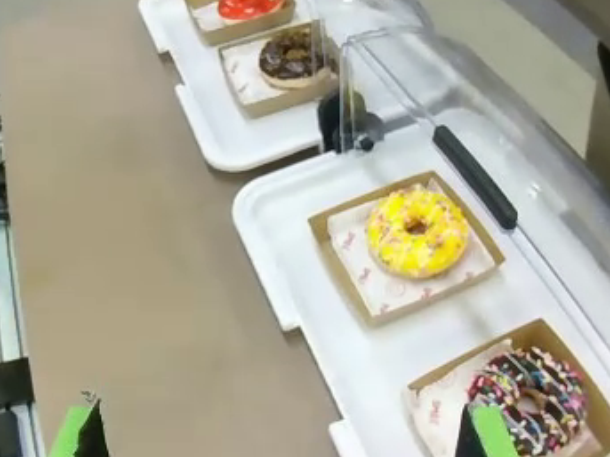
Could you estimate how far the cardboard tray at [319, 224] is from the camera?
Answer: about 61.7 centimeters
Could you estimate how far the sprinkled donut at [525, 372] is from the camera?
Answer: about 47.0 centimeters
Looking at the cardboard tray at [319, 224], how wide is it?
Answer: about 14.8 centimeters
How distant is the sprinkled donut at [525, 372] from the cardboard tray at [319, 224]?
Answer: about 24.2 centimeters
